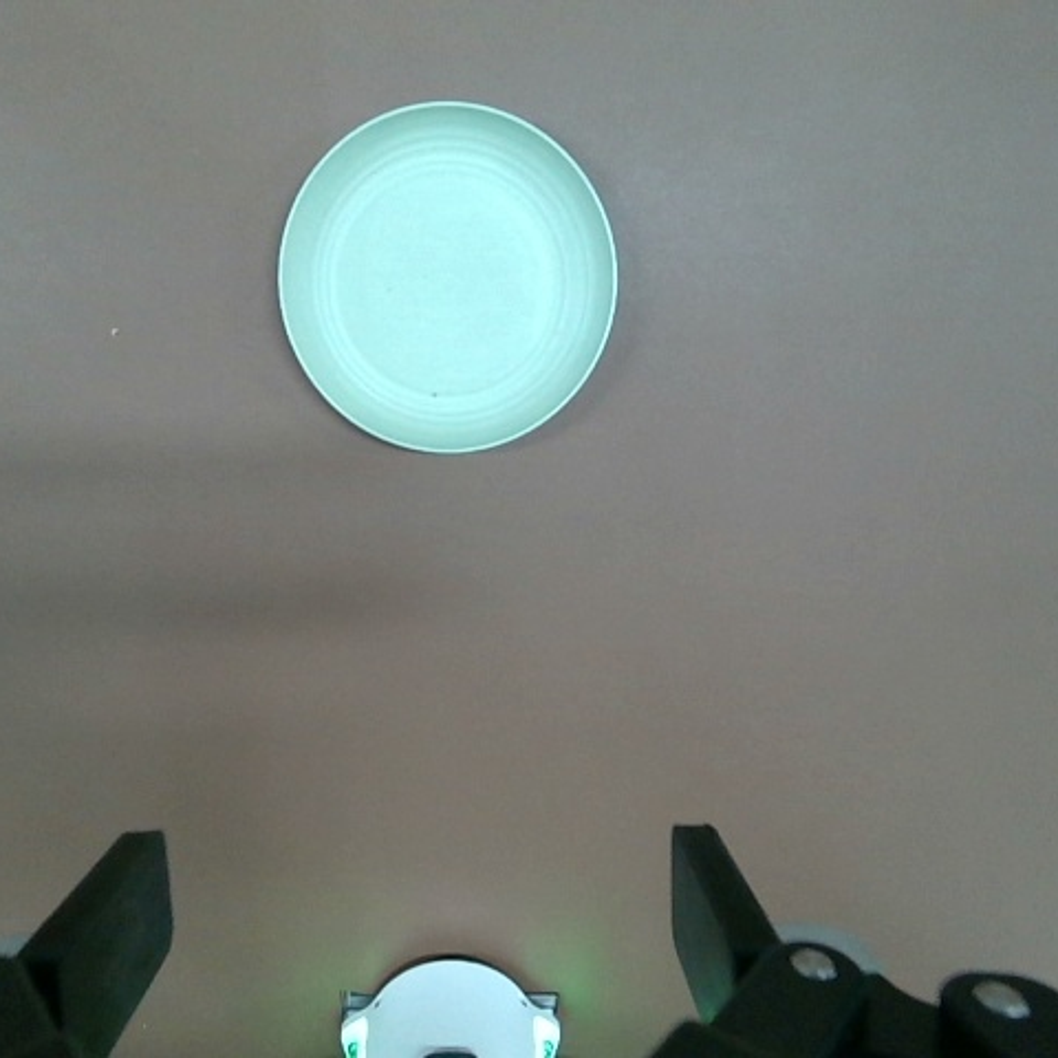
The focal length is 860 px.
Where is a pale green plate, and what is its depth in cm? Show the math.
Pixel: (446, 276)
Endpoints: (447, 102), (447, 452)
Apparent size = 452 − 102 = 350 px
Real size ≈ 23.1 cm
Depth = focal length × real size ÷ apparent size = 860 × 23.1 ÷ 350 = 56.8 cm
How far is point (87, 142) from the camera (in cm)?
56.3
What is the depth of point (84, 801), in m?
0.67
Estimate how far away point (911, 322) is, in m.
0.60
